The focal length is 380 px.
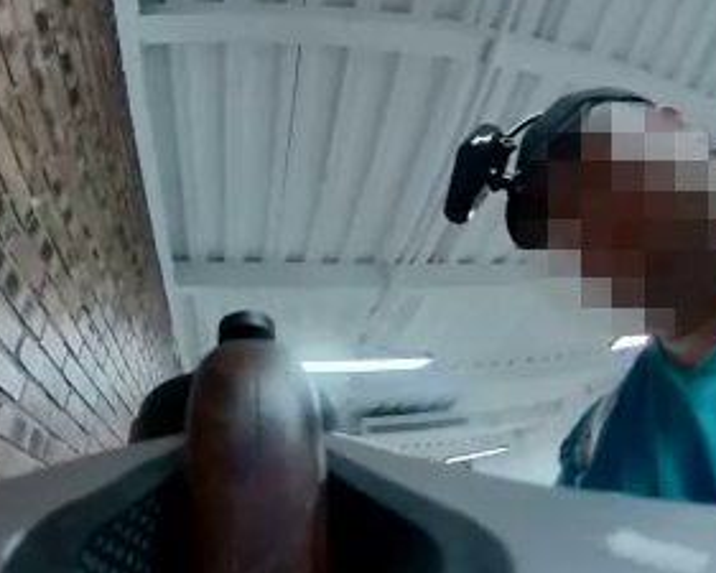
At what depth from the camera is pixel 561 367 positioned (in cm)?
467.2

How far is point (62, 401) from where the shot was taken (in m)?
0.617

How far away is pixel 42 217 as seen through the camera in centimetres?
50.7

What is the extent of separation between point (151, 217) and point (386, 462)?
1537mm

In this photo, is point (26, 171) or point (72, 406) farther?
point (72, 406)

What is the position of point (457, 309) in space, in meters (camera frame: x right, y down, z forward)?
(0.804, 0.187, 3.248)

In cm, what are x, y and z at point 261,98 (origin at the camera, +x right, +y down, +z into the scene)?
(-38.4, -81.9, 151.3)

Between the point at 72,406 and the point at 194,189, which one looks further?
the point at 194,189

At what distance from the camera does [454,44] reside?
141.3 centimetres

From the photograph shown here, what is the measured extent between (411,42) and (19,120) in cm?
139.0

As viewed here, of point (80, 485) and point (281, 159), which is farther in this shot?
point (281, 159)

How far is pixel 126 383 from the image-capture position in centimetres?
108.5

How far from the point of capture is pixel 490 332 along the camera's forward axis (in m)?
3.722

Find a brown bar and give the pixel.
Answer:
(258, 561)

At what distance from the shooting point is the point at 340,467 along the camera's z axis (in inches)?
3.79

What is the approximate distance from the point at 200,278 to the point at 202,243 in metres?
0.228

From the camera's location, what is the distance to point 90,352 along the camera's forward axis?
0.773 m

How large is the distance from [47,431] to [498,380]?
443.9cm
